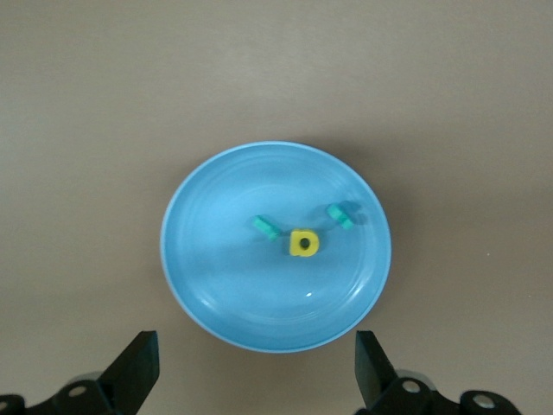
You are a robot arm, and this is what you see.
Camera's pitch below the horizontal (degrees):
74 degrees
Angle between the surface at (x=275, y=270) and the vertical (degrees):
89 degrees
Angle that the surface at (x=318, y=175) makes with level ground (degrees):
20 degrees
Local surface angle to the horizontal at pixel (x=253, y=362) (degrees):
0 degrees
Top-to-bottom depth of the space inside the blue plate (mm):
21 millimeters
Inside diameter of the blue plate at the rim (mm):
189 millimeters
